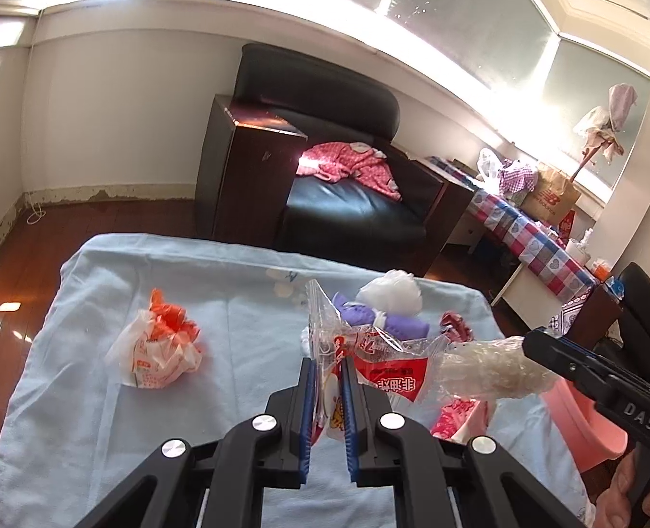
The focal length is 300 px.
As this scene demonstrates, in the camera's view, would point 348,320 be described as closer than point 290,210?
Yes

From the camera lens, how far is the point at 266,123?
2.219ft

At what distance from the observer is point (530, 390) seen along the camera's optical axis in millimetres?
150

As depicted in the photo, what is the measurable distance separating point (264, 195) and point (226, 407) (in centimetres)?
60.2

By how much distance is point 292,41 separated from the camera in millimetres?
978

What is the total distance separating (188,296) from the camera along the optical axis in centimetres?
23.7

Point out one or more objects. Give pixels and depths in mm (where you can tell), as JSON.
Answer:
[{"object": "blue cloth table", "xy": [235, 332], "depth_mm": 227}, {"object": "orange-white bag", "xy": [158, 350], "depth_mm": 151}, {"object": "clear red-printed snack wrapper", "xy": [379, 365]}]

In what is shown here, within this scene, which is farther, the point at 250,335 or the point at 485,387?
the point at 250,335

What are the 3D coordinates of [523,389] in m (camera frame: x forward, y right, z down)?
(0.151, 0.133, 0.080)

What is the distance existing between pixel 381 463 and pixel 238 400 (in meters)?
0.147

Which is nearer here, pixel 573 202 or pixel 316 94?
pixel 316 94

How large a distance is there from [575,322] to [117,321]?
1.547 metres

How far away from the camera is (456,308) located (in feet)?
1.178

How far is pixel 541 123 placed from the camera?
1.641 meters

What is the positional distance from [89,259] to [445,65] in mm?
1809

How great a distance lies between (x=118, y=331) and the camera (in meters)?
0.181

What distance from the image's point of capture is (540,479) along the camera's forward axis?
172mm

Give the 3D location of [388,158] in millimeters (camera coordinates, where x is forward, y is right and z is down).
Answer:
(1194, 269, -453)
